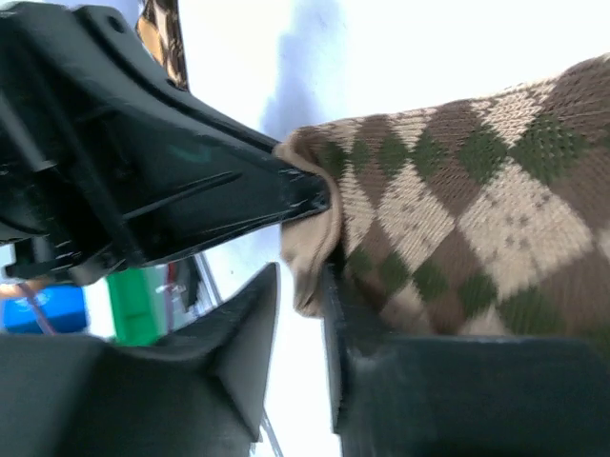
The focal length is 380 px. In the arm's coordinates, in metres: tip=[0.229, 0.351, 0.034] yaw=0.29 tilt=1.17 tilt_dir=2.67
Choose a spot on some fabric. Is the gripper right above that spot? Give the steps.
Fabric: at (469, 221)
Where the gripper would land: (299, 272)
Error right in the image ≈ 0.067 m
Error up in the image ≈ 0.030 m
Image right, in the arm's axes = (cos(yaw), sin(yaw)) = (cos(0.29), sin(0.29)) = (0.958, 0.286)
Image up, in the arm's axes = (-sin(yaw), cos(yaw)) = (-0.286, 0.958)
Move = error right × image right + error up × image up = 0.067 × (0.958, 0.286) + 0.030 × (-0.286, 0.958) = (0.056, 0.048) m
New position = tip + move = (0.229, 0.351) + (0.056, 0.048) = (0.285, 0.399) m
Length of the move = √(0.056² + 0.048²) = 0.074 m
Lined up (within 0.02 m)? 0.074 ≥ 0.02, so no
